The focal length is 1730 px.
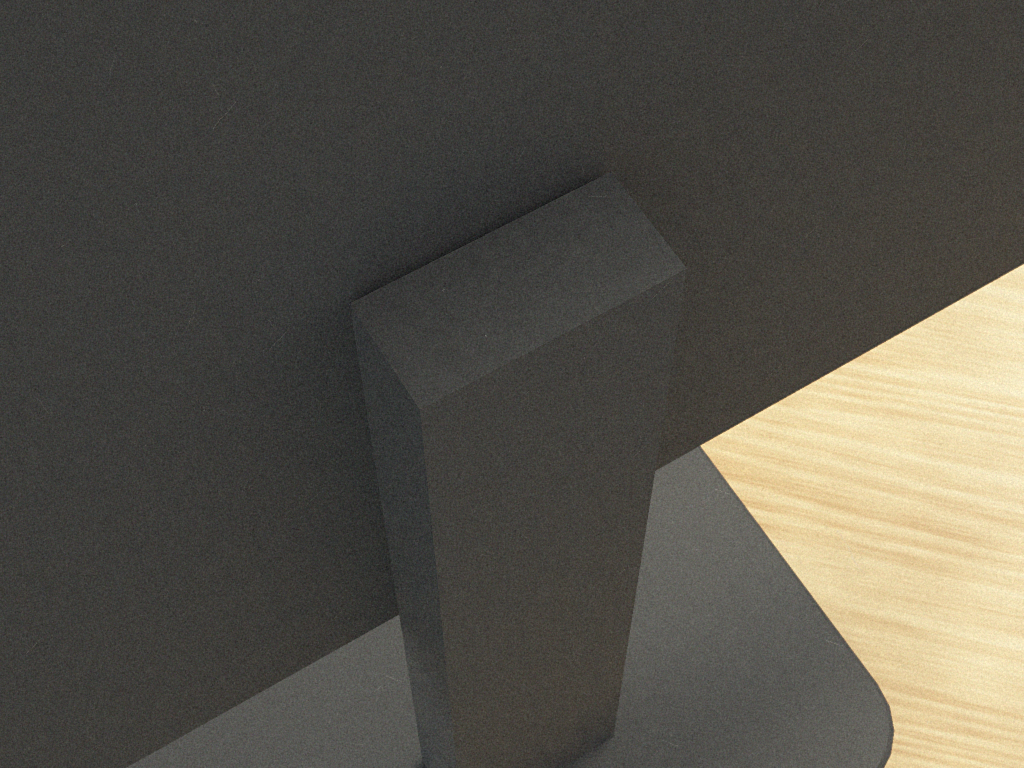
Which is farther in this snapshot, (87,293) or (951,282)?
(951,282)

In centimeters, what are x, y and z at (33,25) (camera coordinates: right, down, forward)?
(-6.0, -4.5, 21.6)

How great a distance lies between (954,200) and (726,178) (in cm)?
9.9

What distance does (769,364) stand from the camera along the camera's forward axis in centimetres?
44.3

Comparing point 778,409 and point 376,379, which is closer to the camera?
point 376,379

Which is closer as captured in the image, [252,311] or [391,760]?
[252,311]

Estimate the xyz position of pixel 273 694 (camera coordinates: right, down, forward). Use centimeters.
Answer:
(-7.6, 9.9, 55.2)

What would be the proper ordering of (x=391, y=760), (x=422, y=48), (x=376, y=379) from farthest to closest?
1. (x=391, y=760)
2. (x=376, y=379)
3. (x=422, y=48)

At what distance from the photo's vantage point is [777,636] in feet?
1.84

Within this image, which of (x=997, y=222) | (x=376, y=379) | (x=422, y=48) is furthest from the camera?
(x=997, y=222)

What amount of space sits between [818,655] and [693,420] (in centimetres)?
14.7

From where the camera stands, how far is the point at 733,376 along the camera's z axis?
436 millimetres

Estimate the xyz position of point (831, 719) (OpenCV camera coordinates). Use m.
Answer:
(0.101, 0.106, 0.547)

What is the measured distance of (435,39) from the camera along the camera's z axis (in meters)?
0.26

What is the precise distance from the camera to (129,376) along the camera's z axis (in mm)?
288

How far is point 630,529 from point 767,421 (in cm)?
22.0

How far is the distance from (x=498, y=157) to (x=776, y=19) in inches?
2.31

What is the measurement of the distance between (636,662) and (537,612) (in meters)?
0.15

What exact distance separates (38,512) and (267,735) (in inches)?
10.02

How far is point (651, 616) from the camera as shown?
564 millimetres

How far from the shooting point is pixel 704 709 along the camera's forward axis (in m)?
0.55

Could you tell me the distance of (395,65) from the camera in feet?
0.86

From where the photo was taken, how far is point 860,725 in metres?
0.55
